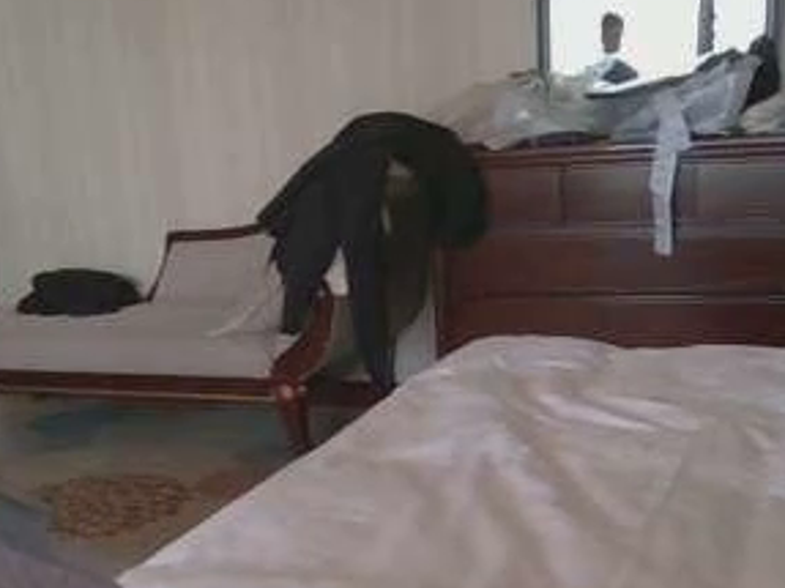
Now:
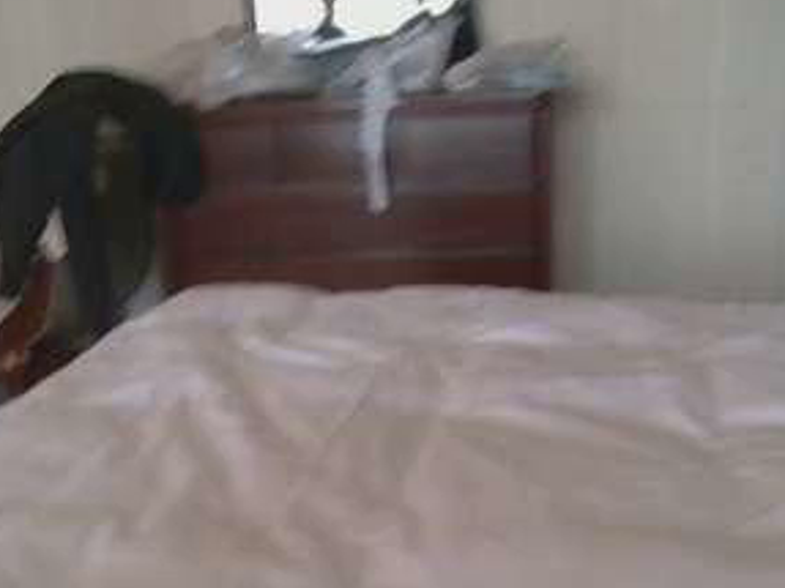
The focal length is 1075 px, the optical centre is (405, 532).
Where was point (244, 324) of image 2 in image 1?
[542, 379]
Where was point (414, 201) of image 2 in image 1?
[701, 246]
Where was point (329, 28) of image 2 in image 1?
[621, 68]
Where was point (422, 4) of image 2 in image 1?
[718, 42]
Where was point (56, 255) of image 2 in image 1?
[338, 293]
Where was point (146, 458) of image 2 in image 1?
[456, 526]
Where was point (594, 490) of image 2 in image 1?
out of view
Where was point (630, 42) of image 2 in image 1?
out of view
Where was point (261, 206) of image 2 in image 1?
[541, 248]
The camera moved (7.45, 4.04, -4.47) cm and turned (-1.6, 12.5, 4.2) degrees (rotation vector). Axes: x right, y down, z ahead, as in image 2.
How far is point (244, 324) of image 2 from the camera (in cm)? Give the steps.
Match in image 1: (542, 379)
Lens distortion: small
Corrected for the turn = (542, 379) rotated by (1.6, -12.5, -4.2) degrees = (294, 348)
Disparity in x = 294 - 244 = 50 px
Pixels from centre = 294 - 405 = -111 px
Depth = (focal length × move right - pixels from centre × move ahead) / disparity = (1075 × 7.45 - (-111) × (-4.47)) / 50 = (8008.75 - 496.17) / 50 = 7512.58 / 50 = 150.3 cm
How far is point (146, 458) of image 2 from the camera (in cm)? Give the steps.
Match in image 1: (456, 526)
Lens distortion: small
Corrected for the turn = (456, 526) rotated by (1.6, -12.5, -4.2) degrees = (218, 501)
Disparity in x = 218 - 146 = 72 px
Pixels from centre = 218 - 405 = -187 px
Depth = (focal length × move right - pixels from centre × move ahead) / disparity = (1075 × 7.45 - (-187) × (-4.47)) / 72 = (8008.75 - 835.89) / 72 = 7172.86 / 72 = 99.6 cm
